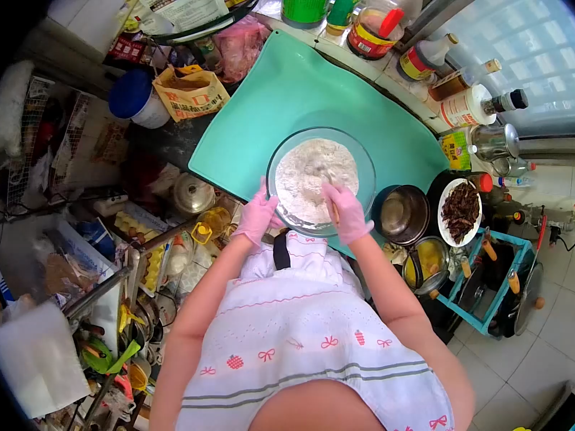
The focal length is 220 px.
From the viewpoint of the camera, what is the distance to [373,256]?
43.2 cm

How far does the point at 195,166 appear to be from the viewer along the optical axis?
588 mm

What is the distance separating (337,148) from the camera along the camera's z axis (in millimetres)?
540

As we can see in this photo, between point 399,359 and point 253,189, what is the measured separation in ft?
1.70

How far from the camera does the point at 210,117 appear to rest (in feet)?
1.87

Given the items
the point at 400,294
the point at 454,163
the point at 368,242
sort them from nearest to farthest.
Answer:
the point at 400,294
the point at 368,242
the point at 454,163

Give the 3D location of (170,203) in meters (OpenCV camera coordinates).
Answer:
(-0.634, -0.067, 1.081)

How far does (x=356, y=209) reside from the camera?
17.52 inches

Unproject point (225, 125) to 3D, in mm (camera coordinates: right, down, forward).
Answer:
(-176, -249, 561)

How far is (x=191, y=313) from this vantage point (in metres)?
0.32

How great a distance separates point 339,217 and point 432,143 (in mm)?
445

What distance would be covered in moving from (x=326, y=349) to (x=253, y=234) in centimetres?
26.5

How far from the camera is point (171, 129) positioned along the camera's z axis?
58.3cm

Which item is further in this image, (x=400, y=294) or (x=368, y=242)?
(x=368, y=242)

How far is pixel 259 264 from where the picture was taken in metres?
0.44

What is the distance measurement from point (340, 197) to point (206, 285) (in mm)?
315

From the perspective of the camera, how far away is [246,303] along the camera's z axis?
0.963 ft

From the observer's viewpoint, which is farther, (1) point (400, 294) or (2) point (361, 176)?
(2) point (361, 176)

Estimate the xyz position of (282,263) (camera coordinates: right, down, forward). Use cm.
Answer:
(-1.0, 9.1, 41.4)

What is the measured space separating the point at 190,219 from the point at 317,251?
0.85m

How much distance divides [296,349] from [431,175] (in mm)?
697

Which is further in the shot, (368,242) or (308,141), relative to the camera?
(308,141)

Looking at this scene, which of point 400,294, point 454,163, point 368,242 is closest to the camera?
point 400,294
